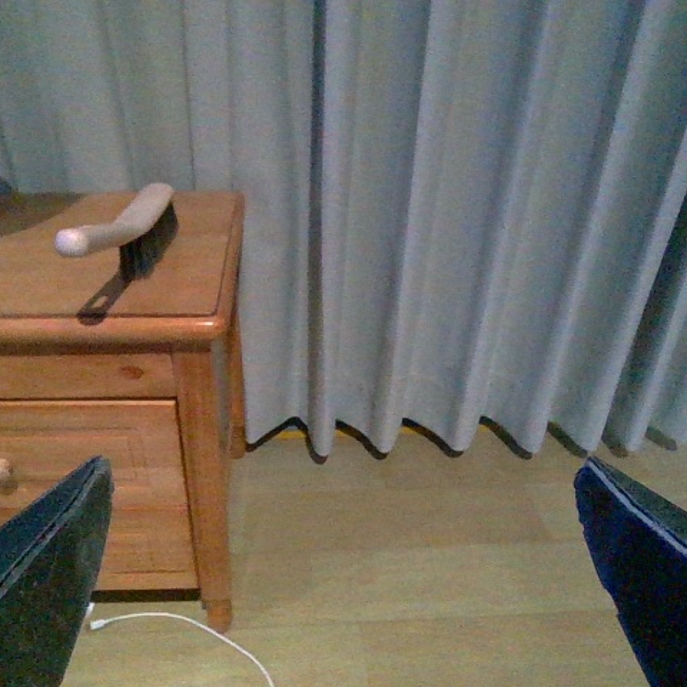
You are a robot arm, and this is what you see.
Input: Quick one: lateral offset from the jaws to the pale handle near (79, 242) (cm)? Round it.
Output: It comes to 18 cm to the left.
Input: 49 cm forward along the gripper axis — would that still leave it short of the pale handle near (79, 242)?
Output: no
